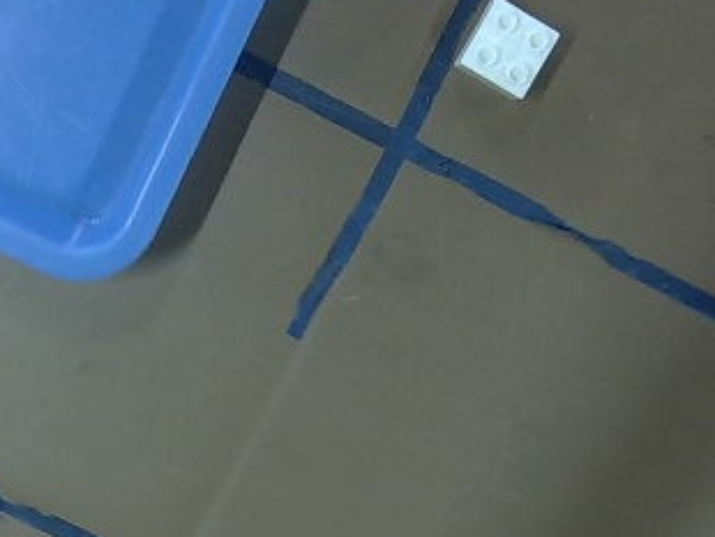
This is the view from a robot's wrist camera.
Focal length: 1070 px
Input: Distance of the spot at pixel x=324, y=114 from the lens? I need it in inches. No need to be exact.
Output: Looks like 19 inches.
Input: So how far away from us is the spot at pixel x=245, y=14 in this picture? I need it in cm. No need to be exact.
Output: The depth is 45 centimetres.
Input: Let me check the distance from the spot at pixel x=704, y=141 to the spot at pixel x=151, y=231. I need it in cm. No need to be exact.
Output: They're about 25 centimetres apart.
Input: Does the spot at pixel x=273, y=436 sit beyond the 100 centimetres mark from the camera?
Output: no
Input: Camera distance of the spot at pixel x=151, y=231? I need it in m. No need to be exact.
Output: The camera is 0.46 metres from the spot at pixel x=151, y=231.
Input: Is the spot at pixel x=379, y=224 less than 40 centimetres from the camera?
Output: no
